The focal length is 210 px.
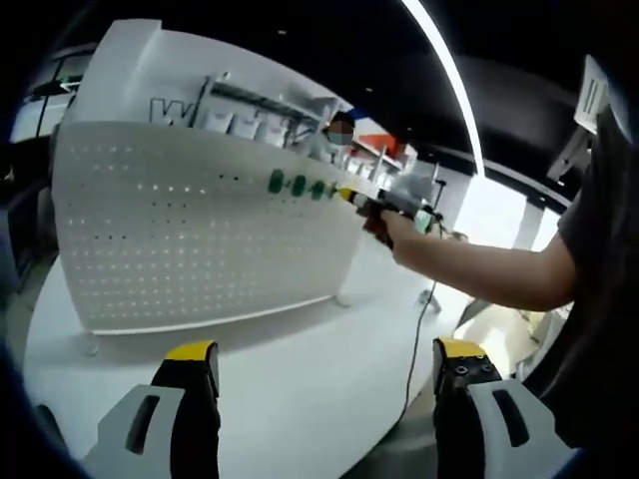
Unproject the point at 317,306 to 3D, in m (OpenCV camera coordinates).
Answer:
(-0.017, 0.180, 0.592)

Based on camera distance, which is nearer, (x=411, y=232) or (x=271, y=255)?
(x=411, y=232)

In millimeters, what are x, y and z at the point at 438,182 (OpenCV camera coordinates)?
(1231, -657, 1946)

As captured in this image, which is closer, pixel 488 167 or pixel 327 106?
pixel 327 106

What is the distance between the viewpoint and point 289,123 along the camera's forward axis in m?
2.710

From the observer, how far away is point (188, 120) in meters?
1.835

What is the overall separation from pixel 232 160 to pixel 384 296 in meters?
0.696

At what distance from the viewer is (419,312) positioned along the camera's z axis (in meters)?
0.720

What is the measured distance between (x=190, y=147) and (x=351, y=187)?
0.373m

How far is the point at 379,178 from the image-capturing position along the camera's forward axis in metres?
4.080

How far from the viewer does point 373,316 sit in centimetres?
62.4

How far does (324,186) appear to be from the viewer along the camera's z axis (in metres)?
0.444

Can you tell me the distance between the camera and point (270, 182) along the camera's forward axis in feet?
1.161

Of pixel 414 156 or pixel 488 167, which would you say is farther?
pixel 414 156

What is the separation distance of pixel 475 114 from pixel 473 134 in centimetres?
35.4

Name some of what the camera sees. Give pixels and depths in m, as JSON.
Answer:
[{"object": "white table", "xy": [300, 379], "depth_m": 0.341}, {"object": "mounting plate", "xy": [180, 239], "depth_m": 0.286}]

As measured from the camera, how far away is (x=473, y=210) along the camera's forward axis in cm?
427.0

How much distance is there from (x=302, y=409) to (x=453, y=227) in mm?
5422
